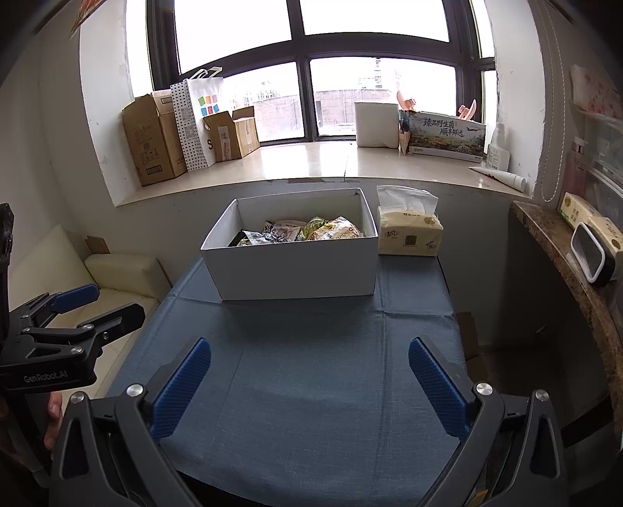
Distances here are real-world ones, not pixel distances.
Input: Measure how far the spot at pixel (x=175, y=310) and the spot at pixel (x=207, y=298) are from each other.
Output: It's about 77 mm.
Input: I'd like the distance from the camera to the spot at pixel (x=504, y=243).
Output: The depth is 526 mm.
Input: How far is the spot at pixel (x=276, y=120) beyond the spot at pixel (x=250, y=176) as seen from the camera?
Output: Just about 342 mm.
Input: Length of the straight line joining the spot at pixel (x=276, y=120) and the spot at pixel (x=211, y=465)?
Output: Looks like 1232 mm.
Input: Determine whether the spot at pixel (x=211, y=465) or the spot at pixel (x=207, y=298) is closer to the camera.
Output: I'd say the spot at pixel (x=211, y=465).
